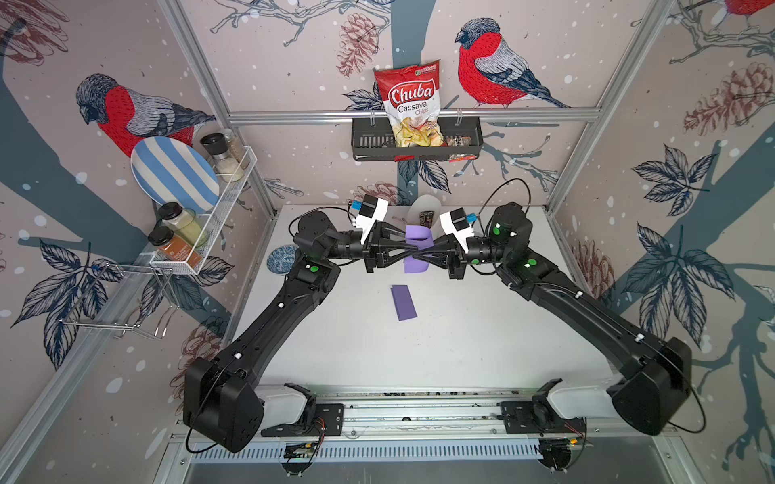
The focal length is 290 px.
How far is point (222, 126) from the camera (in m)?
0.949
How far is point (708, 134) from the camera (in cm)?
64.0
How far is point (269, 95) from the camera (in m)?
0.913
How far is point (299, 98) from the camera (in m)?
0.922
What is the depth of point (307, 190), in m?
1.217
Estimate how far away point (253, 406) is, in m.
0.425
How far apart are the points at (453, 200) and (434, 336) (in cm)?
58.9
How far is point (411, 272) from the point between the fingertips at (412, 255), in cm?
4.7
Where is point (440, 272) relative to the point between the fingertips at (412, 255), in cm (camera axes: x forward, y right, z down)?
0.4, 6.0, 3.7
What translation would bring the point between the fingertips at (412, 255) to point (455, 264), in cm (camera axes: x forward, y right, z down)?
-0.8, 8.8, 1.9
